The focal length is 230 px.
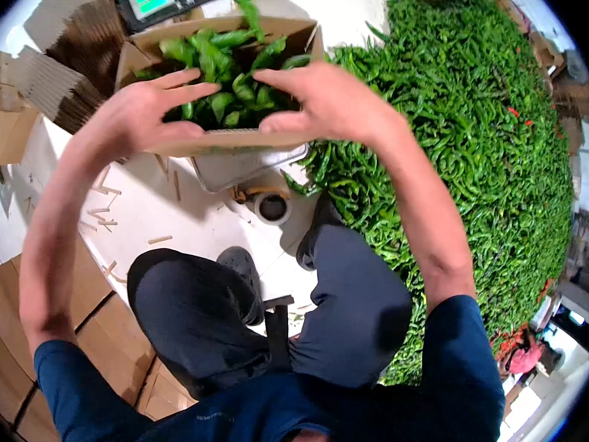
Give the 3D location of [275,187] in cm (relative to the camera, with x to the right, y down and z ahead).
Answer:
(-5.2, -9.3, 61.8)

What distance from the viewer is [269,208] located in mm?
629

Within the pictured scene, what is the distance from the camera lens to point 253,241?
26.87 inches

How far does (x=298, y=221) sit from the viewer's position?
69.2 cm

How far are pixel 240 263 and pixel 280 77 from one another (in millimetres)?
544

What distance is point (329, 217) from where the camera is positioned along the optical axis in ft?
2.18

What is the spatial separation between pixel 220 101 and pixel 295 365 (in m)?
0.44

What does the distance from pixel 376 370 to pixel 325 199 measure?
50.9 centimetres

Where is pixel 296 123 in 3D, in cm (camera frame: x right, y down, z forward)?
(0.3, -10.4, 22.5)

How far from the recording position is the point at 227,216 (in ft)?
2.14

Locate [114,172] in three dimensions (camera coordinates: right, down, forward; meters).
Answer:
(-0.575, -0.160, 0.543)

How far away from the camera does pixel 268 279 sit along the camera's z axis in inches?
28.39

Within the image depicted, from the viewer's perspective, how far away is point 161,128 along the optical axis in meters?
0.20

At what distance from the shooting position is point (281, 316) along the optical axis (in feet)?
1.59

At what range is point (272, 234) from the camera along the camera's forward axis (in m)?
0.69
